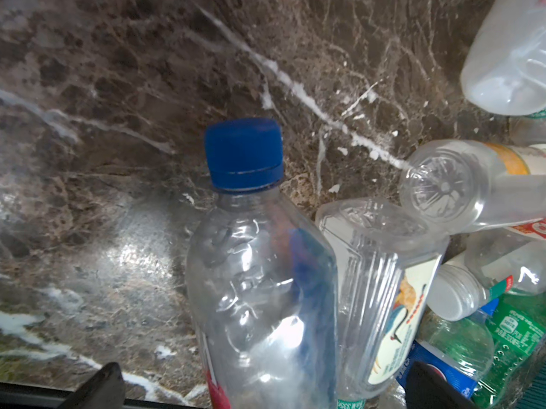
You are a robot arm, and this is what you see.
**What's the distance between the spot at (x=90, y=11) and the spot at (x=272, y=42)? Give it in cm. Number only.**
7.6

**Not the pixel distance, the real one: how far is the spot at (x=511, y=79) from the spot at (x=416, y=145)? Give it in cm. Number only.**
6.1

**Which has the lower depth value, the spot at (x=183, y=249) or the spot at (x=416, y=145)?**
spot at (x=183, y=249)

**How far away from the viewer does the spot at (x=511, y=79) sit? Give it in cm. Number only.**
16.3

**Which is nearest the camera out of the spot at (x=272, y=42) and the spot at (x=436, y=165)?**
spot at (x=272, y=42)

